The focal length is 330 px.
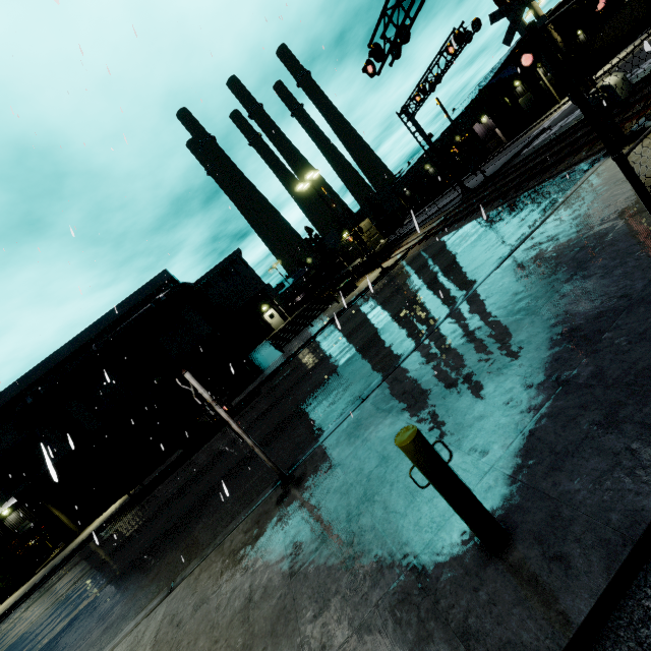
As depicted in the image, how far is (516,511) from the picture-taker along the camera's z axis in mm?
2732

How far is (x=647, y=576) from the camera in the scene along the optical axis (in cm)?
200

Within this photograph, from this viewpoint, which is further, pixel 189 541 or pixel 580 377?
pixel 189 541

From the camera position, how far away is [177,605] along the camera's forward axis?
538 centimetres

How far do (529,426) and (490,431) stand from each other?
425mm

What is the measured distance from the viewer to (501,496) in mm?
2928

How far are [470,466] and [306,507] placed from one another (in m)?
2.78

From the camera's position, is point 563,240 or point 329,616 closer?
point 329,616

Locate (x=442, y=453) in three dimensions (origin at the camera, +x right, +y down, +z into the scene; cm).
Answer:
(142, 154, 392)

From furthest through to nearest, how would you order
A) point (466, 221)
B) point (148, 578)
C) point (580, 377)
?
1. point (466, 221)
2. point (148, 578)
3. point (580, 377)

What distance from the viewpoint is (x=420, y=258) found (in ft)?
61.9

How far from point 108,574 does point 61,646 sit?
2448 millimetres

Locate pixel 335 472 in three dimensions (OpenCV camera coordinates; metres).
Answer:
(0.16, 2.41, 5.33)

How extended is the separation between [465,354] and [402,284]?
11.3 m

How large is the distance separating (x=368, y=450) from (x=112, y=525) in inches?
800

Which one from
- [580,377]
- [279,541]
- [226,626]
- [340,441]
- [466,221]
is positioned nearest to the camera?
[580,377]

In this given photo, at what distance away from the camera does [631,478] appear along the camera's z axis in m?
2.34

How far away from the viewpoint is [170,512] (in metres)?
11.7

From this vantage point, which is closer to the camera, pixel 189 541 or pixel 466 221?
pixel 189 541

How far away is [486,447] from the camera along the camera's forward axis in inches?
139

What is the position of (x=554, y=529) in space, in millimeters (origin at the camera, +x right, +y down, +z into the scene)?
(1705, 1516, 2420)

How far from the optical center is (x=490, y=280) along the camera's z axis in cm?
749

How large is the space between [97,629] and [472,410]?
1008 cm
